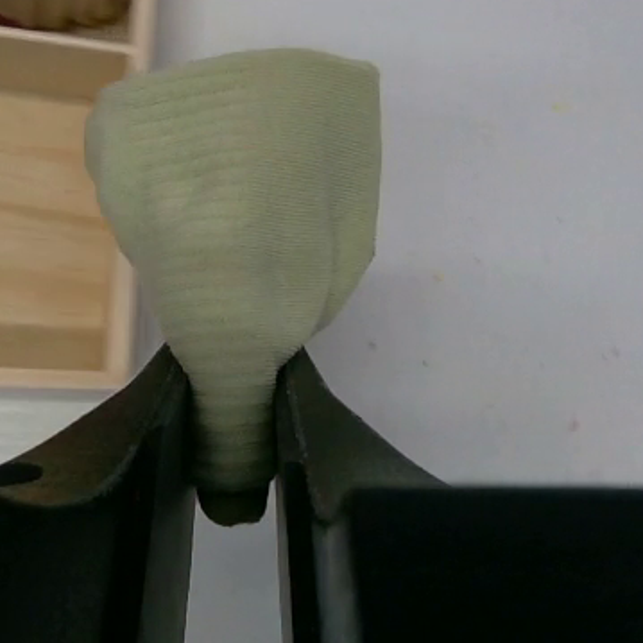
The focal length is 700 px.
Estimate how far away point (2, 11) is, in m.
0.241
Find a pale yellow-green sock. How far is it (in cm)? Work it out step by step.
Pixel: (233, 165)
Opposite edges: (230, 55), (245, 488)
Span in pixels = sqrt((245 - 230)^2 + (488 - 55)^2) = 433 px
Actual span ≈ 7.3 cm
Depth = focal length * actual span / span in pixels = 700 * 7.3 / 433 = 11.8 cm
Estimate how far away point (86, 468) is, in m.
0.077
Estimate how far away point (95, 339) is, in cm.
26.3
